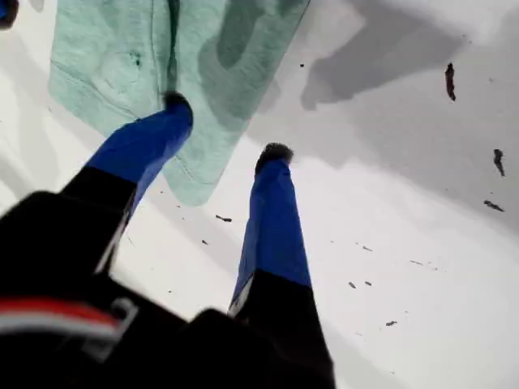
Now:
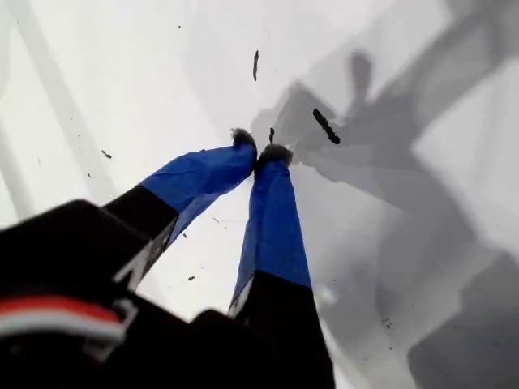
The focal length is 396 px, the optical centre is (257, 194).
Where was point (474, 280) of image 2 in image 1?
out of view
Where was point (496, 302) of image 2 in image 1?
out of view
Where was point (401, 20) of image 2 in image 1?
out of view
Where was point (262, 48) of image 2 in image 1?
[461, 61]
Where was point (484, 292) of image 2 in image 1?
out of view
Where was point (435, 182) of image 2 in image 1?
out of view
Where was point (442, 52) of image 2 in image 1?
out of view
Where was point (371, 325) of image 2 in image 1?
out of view
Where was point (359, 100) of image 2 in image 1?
out of view
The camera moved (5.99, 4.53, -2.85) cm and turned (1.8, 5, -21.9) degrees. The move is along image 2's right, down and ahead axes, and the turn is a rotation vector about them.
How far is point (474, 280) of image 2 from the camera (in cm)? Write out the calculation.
Same point in image 1: out of view, so can't triangulate
Estimated depth ≈ 13.4 cm
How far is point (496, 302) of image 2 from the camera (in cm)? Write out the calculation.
Same point in image 1: out of view, so can't triangulate
Estimated depth ≈ 13.2 cm
